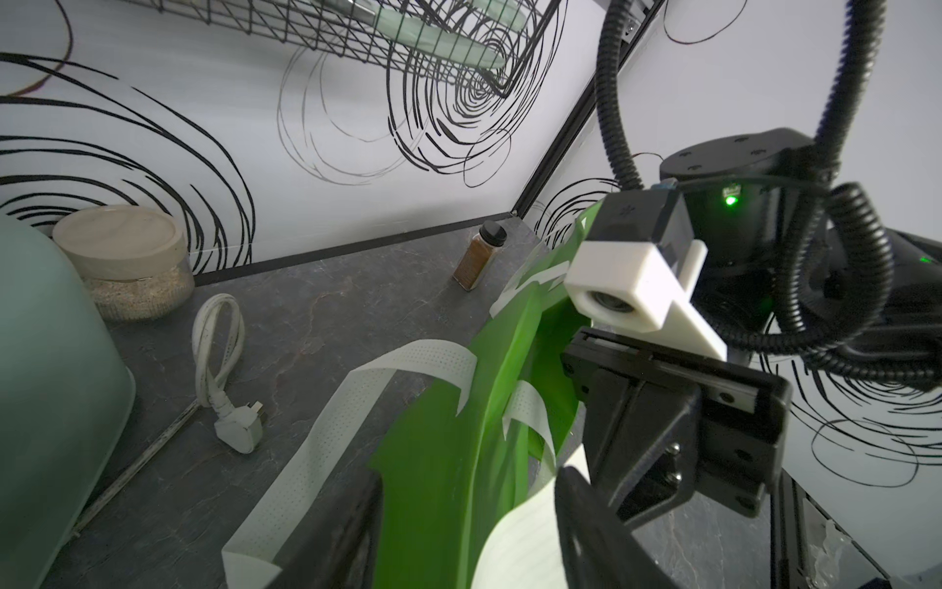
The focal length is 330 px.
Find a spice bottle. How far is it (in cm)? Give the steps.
Position in the image: (485, 244)
Opposite edges: (459, 284), (499, 224)
Apparent size = sqrt((499 - 459)**2 + (284 - 224)**2) = 72 px
True size ~ 11.3 cm
Distance = focal length * true size / apparent size = 330 * 11.3 / 72 = 51.8 cm
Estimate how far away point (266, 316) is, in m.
0.372
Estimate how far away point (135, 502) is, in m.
0.240
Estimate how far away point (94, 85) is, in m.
0.244
